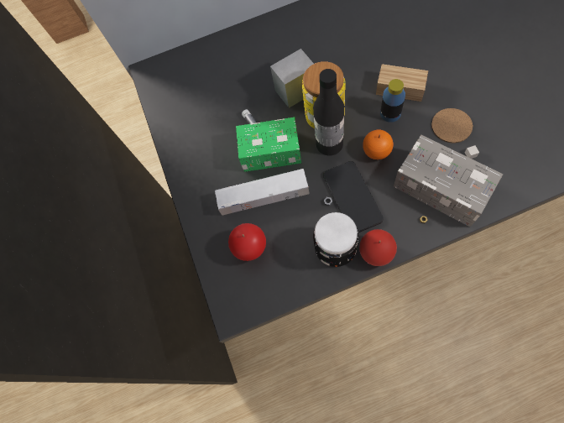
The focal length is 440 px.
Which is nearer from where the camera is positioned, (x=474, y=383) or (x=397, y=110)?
(x=397, y=110)

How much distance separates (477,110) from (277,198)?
487mm

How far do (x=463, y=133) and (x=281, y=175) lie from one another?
0.406 m

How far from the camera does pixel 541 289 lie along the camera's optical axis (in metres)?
1.591

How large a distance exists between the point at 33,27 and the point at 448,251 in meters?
2.362

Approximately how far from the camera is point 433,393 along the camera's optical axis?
1507 millimetres

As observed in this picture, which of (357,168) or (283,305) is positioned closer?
(283,305)

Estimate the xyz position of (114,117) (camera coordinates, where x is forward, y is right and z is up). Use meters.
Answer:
(2.094, -0.786, 0.440)

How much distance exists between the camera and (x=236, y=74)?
42.26 inches

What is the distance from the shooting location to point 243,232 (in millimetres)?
847

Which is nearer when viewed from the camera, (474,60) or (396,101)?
(396,101)

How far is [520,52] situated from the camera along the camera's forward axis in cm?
100.6

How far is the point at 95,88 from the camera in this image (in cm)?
217.2

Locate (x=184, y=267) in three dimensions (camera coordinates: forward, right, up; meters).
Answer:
(1.517, -0.334, -0.191)

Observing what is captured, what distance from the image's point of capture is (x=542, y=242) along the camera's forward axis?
1652 mm

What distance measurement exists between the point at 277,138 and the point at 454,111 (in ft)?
1.311

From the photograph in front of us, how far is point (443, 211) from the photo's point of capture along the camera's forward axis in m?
0.877

